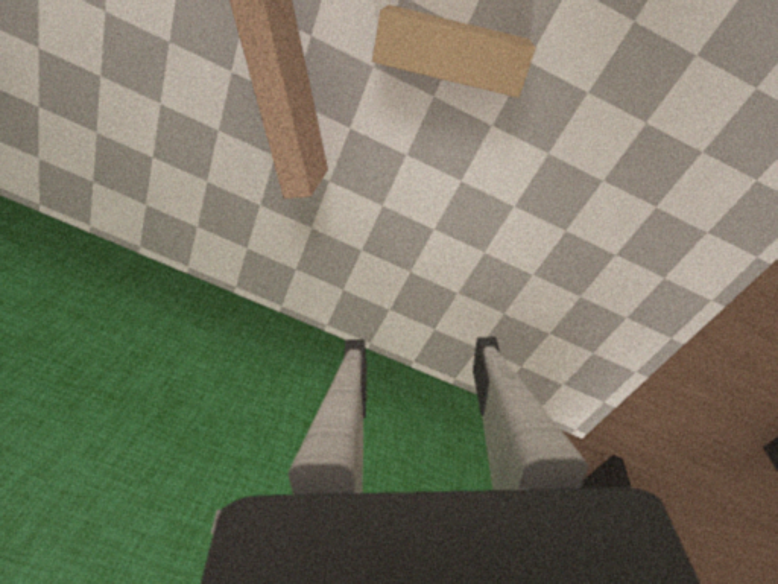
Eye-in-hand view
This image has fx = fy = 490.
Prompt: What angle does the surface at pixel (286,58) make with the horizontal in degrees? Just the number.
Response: 90

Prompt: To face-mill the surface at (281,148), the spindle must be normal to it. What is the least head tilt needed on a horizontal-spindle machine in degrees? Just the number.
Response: 90

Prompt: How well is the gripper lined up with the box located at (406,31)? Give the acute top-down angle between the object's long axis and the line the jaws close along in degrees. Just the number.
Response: 12

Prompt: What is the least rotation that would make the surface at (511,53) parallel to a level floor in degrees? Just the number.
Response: 0

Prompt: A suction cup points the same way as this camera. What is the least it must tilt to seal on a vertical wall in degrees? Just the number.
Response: 55

